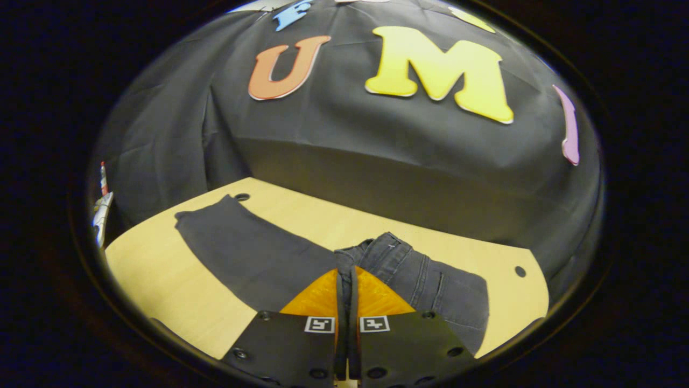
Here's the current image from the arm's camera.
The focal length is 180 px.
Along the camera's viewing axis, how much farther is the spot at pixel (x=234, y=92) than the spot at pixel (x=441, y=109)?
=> 5.0 inches.
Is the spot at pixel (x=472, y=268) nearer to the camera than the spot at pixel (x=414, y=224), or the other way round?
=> The spot at pixel (x=472, y=268).
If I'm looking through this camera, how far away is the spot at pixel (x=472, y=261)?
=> 13.5 inches.
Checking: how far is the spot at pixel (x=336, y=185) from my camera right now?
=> 20.1 inches.
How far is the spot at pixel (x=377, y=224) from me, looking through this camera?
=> 18.7 inches.
